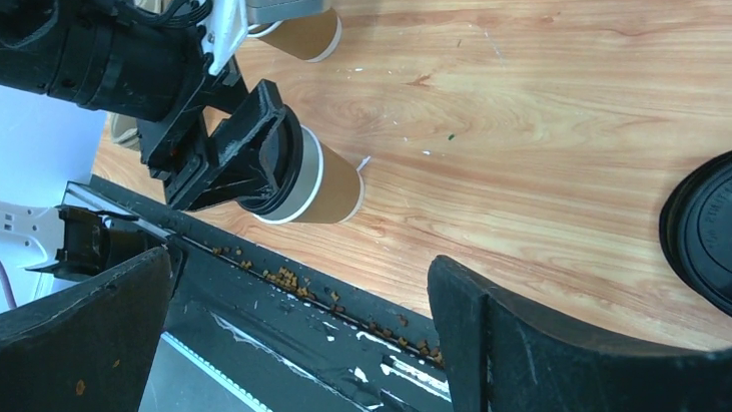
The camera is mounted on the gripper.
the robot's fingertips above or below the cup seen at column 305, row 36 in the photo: Below
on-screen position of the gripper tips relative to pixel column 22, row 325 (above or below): Above
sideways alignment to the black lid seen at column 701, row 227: Right: 0.208 m
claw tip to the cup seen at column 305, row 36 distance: 0.344 m
